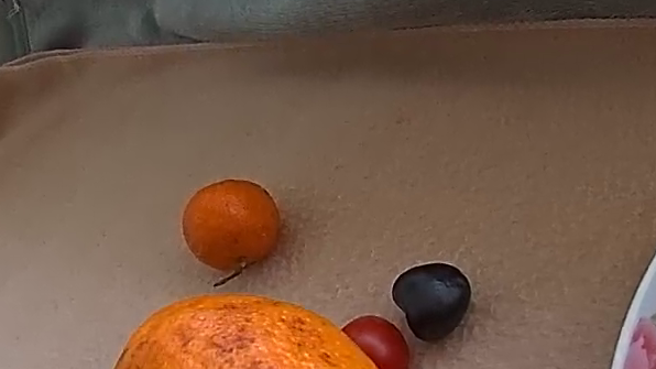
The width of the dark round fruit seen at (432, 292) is 2.3 cm.
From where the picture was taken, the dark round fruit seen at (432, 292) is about 20.7 cm away.
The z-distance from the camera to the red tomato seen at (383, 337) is 20.8 cm.
